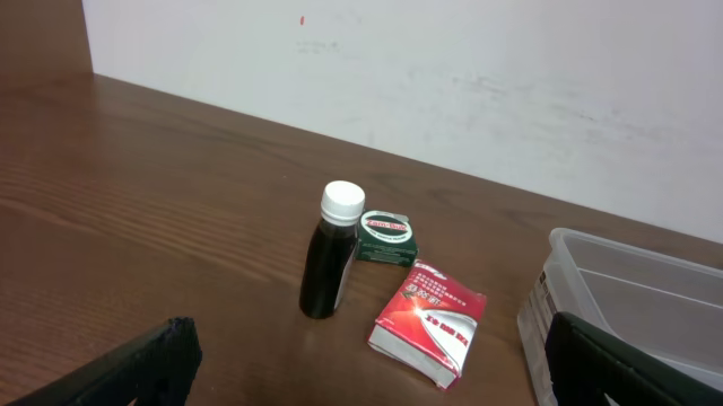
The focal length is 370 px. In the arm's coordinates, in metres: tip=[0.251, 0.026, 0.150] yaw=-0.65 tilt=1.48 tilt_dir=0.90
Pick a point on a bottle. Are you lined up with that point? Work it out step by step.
Bottle: pixel (330, 255)
Spot straight below the gripper: below the image
Error right in the image: about -0.003 m
Error up in the image: about 0.144 m
Image right, in the arm's axes = (cos(yaw), sin(yaw)) = (cos(-0.65), sin(-0.65)) = (0.796, -0.605)
Image up, in the arm's axes = (-sin(yaw), cos(yaw)) = (0.605, 0.796)
Move = error right * image right + error up * image up = -0.003 * (0.796, -0.605) + 0.144 * (0.605, 0.796) = (0.085, 0.116) m
Target = tip + move = (0.251, 0.026) + (0.085, 0.116) = (0.336, 0.142) m
Distance to move = sqrt(0.085^2 + 0.116^2) = 0.144 m
Lined up (within 0.02 m)? 0.144 >= 0.02, so no
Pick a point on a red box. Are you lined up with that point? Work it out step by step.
Red box: pixel (423, 333)
Spot straight below the gripper: below the image
Error right in the image: about 0.076 m
Error up in the image: about 0.116 m
Image right, in the arm's axes = (cos(yaw), sin(yaw)) = (cos(-0.65), sin(-0.65)) = (0.796, -0.605)
Image up, in the arm's axes = (-sin(yaw), cos(yaw)) = (0.605, 0.796)
Move = error right * image right + error up * image up = 0.076 * (0.796, -0.605) + 0.116 * (0.605, 0.796) = (0.131, 0.046) m
Target = tip + move = (0.251, 0.026) + (0.131, 0.046) = (0.382, 0.072) m
Distance to move = sqrt(0.131^2 + 0.046^2) = 0.139 m
Lined up (within 0.02 m)? 0.139 >= 0.02, so no
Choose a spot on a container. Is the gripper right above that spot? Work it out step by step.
Container: pixel (646, 294)
Spot straight below the gripper: below the image
Error right in the image: about 0.274 m
Error up in the image: about 0.164 m
Image right, in the arm's axes = (cos(yaw), sin(yaw)) = (cos(-0.65), sin(-0.65)) = (0.796, -0.605)
Image up, in the arm's axes = (-sin(yaw), cos(yaw)) = (0.605, 0.796)
Move = error right * image right + error up * image up = 0.274 * (0.796, -0.605) + 0.164 * (0.605, 0.796) = (0.317, -0.035) m
Target = tip + move = (0.251, 0.026) + (0.317, -0.035) = (0.568, -0.009) m
Distance to move = sqrt(0.317^2 + (-0.035)^2) = 0.319 m
Lined up (within 0.02 m)? 0.319 >= 0.02, so no
